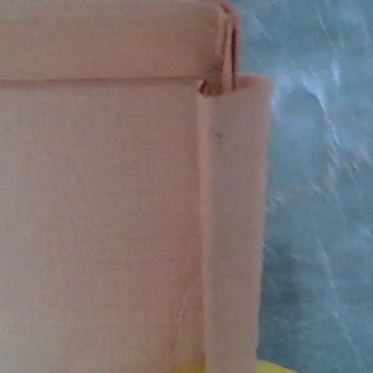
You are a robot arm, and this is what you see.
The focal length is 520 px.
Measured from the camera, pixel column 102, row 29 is 12.3cm away.
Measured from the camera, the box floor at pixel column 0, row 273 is 12.5cm away.
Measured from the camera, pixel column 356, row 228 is 12.7cm away.
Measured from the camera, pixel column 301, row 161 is 12.7cm away.
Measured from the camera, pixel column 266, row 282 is 12.8cm away.
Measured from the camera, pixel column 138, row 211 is 12.2cm away.
